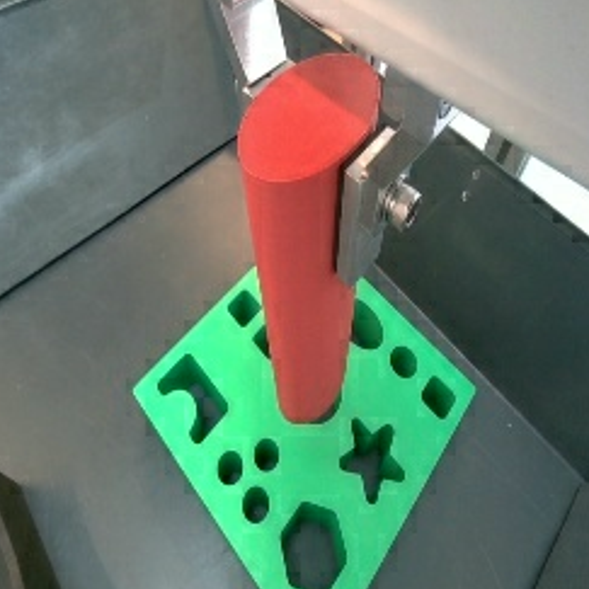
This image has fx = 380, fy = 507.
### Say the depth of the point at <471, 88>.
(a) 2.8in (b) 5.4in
a

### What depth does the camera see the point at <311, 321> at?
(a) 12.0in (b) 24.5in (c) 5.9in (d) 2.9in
c

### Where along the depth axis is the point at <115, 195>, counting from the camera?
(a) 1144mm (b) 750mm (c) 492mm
c

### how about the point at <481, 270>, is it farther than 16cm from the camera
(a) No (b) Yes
b

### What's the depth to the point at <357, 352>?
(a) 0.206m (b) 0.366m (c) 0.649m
b

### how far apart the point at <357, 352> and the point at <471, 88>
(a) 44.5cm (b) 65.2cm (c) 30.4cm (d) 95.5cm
c

